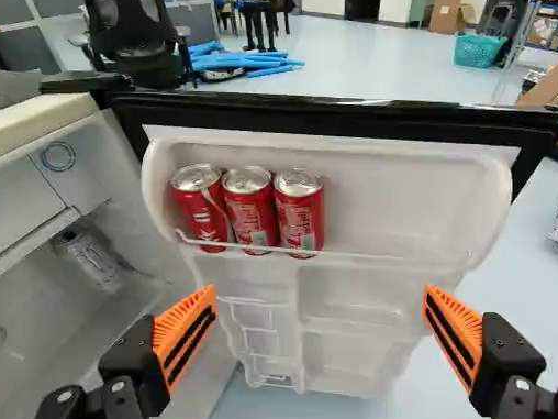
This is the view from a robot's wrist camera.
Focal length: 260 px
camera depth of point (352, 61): 3549mm
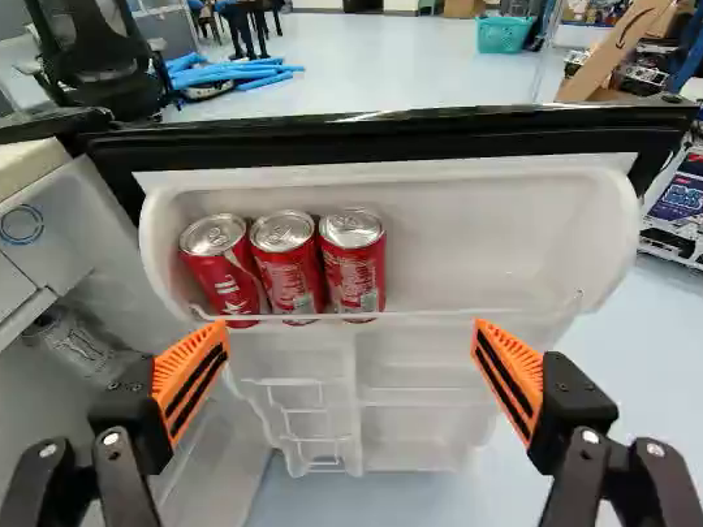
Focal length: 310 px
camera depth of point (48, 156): 229mm
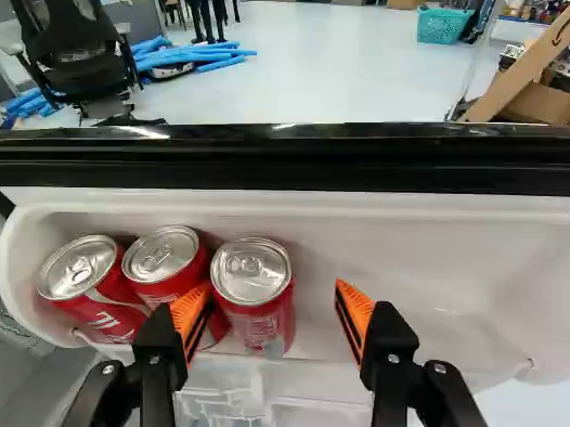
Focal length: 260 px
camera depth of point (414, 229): 172mm
